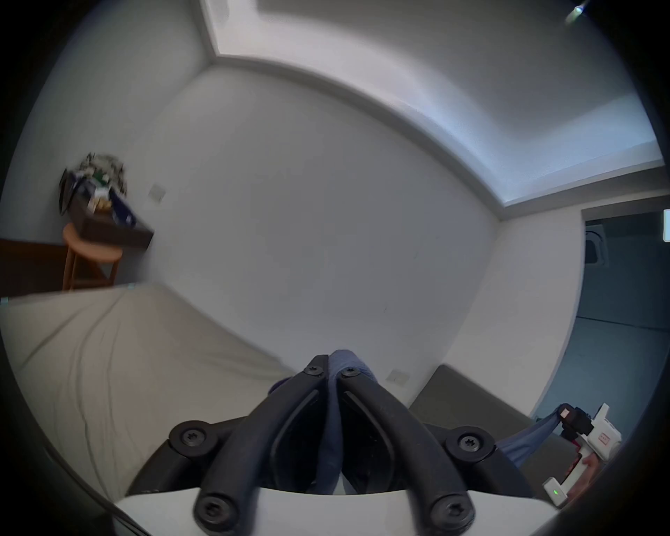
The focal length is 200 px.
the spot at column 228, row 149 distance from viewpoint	104.7cm
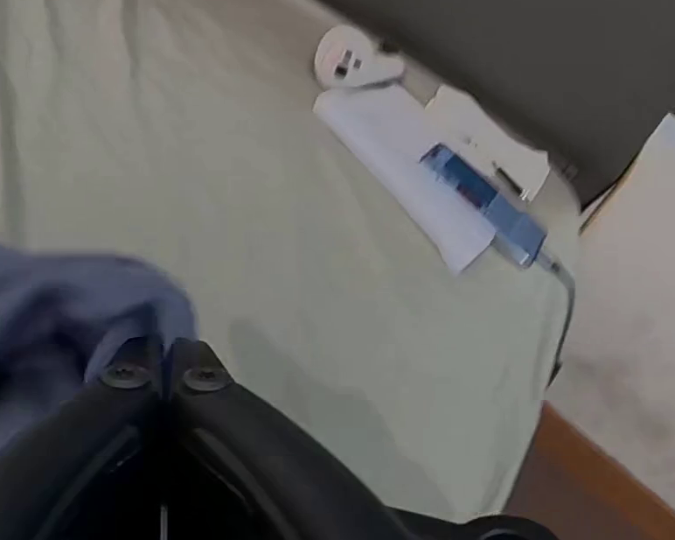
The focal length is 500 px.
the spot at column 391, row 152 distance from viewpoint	40.5cm
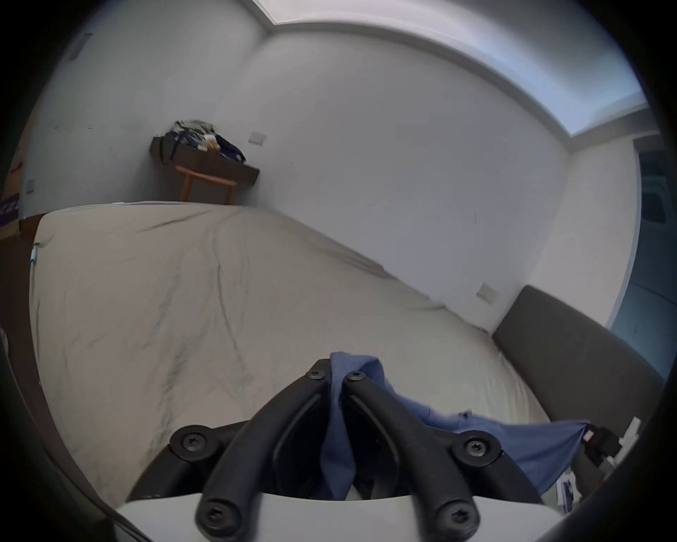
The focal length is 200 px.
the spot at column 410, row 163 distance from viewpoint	121.1cm
